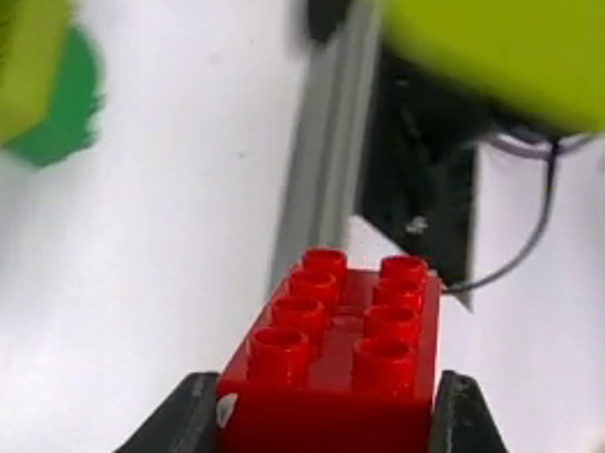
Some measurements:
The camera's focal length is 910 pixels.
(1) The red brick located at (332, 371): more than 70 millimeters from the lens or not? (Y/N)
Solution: Y.
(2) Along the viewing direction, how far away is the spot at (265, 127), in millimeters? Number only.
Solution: 475
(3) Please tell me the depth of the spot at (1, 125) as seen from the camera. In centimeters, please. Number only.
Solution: 33.5
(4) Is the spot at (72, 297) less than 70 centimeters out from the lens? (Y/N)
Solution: Y.
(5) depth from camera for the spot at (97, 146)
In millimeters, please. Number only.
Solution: 385
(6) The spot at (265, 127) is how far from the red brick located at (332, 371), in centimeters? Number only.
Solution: 34.6
